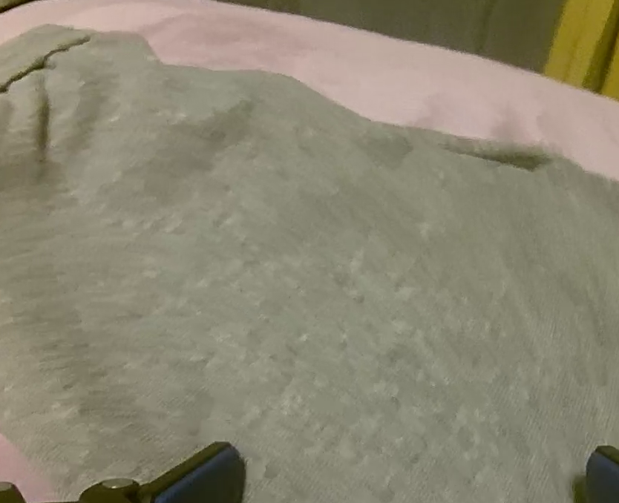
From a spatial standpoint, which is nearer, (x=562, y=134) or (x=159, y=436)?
(x=159, y=436)

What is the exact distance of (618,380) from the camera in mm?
162

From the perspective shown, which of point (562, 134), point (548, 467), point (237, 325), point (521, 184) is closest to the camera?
point (548, 467)

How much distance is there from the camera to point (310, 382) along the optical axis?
0.170 meters

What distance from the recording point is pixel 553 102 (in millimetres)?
380

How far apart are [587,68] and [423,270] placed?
100.5 centimetres

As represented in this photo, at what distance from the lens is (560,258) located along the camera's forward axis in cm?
20.2

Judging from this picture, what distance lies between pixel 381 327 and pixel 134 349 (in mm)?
84

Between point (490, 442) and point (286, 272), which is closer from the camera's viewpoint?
point (490, 442)

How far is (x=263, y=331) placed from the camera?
0.602 feet

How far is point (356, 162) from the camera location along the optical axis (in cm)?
23.8

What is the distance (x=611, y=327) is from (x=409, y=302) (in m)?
0.075

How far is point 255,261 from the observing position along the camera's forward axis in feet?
0.671

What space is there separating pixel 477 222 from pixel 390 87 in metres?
0.178

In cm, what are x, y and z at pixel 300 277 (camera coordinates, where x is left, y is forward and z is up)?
(0.3, 20.0, -0.9)

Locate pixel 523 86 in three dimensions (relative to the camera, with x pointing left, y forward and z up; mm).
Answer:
(-160, 396, 133)

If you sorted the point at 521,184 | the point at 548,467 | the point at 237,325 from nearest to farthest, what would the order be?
the point at 548,467 → the point at 237,325 → the point at 521,184

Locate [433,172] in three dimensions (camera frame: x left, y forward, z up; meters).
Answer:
(-0.053, 0.237, 0.035)

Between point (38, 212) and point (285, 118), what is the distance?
119mm

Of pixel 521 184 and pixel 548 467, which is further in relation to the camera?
pixel 521 184

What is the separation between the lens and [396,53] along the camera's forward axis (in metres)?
0.428

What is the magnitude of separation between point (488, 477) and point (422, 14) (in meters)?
1.122

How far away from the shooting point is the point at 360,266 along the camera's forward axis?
20.2cm
